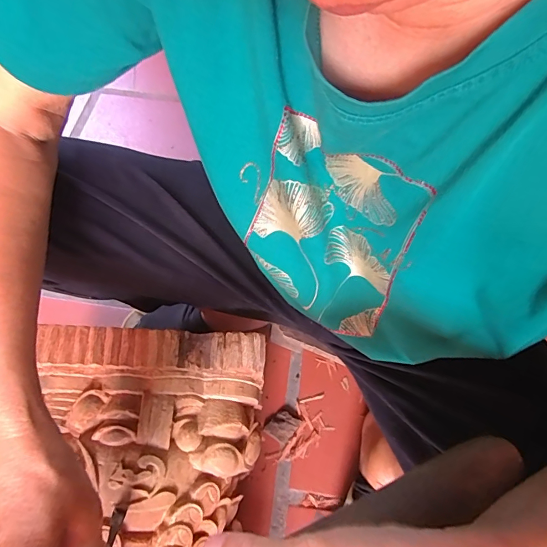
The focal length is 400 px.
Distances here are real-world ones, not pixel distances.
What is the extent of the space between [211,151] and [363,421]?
458 mm

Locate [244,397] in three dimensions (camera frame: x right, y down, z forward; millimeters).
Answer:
(-31, 129, 411)

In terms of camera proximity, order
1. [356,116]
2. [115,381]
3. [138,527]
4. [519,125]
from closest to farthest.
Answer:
1. [519,125]
2. [356,116]
3. [138,527]
4. [115,381]

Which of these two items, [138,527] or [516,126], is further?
[138,527]

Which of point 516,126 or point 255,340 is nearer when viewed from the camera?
point 516,126

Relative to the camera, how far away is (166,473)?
1.192 ft

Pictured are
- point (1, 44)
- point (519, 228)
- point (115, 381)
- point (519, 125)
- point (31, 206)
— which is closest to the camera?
point (519, 125)

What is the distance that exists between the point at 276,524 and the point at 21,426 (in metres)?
0.404

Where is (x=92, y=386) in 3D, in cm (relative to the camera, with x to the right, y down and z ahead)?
(-18.3, 11.4, 39.7)

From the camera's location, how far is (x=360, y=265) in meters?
0.307

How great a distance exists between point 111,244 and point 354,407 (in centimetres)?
41.9

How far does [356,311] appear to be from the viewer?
1.089 ft

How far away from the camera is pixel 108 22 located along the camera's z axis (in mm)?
219

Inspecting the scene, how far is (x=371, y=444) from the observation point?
50.4 centimetres

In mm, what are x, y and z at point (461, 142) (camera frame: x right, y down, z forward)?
(84, -58, 187)

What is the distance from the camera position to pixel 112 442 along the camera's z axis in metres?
0.365

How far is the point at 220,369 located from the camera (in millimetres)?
402

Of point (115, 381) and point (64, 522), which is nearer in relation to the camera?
point (64, 522)

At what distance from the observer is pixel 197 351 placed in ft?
1.360

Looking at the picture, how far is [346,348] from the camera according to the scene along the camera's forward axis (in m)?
0.419

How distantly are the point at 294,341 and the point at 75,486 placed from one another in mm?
358

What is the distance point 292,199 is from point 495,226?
4.49 inches

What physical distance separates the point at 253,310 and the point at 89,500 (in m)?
0.250
